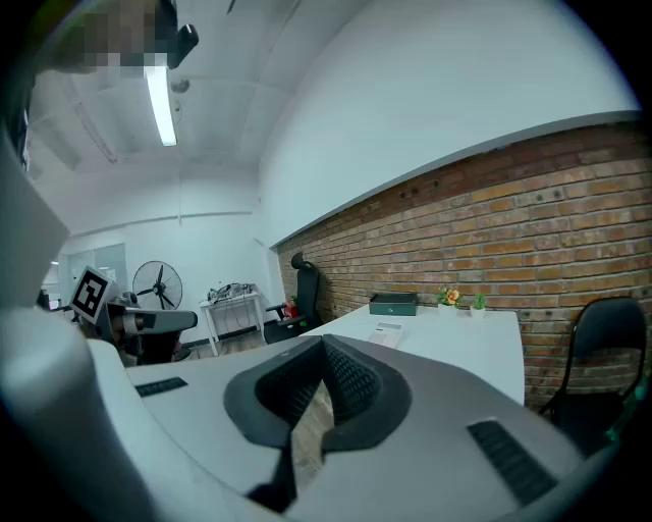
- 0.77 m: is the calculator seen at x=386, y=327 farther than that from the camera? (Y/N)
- N.
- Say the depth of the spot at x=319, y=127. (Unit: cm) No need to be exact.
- 106 cm.
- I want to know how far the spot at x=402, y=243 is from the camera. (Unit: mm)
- 842 mm.
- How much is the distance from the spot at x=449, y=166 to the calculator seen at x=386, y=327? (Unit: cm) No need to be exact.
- 81 cm.
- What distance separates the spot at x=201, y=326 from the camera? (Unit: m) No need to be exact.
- 2.03 m.
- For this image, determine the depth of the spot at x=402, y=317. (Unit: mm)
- 692 mm.
